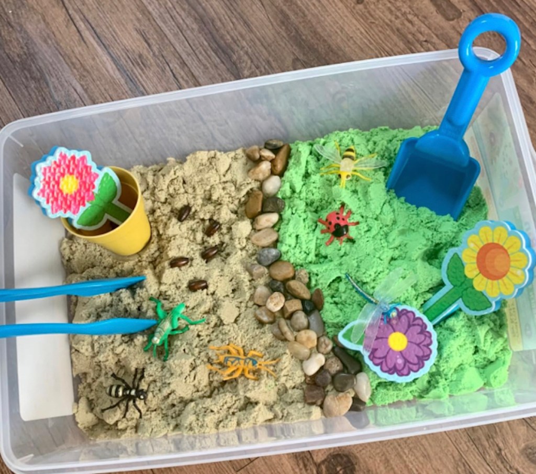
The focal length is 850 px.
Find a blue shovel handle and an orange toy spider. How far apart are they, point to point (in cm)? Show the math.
Blue shovel handle: at (478, 70), depth ≈ 56.8 cm
Orange toy spider: at (239, 362), depth ≈ 61.9 cm
Offset in the image plane ≈ 26.0 cm
Depth offset = 61.9 − 56.8 = 5.1 cm
Straight-line distance = √(offset in the image plane² + depth offset²) = √(26.0² + 5.1²) = 26.5 cm
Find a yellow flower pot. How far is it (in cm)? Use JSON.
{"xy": [129, 228], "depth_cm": 61.7}
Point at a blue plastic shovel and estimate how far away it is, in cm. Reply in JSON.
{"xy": [446, 147], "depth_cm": 62.8}
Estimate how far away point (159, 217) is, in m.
0.664
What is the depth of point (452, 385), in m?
0.612
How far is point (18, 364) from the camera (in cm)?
61.9
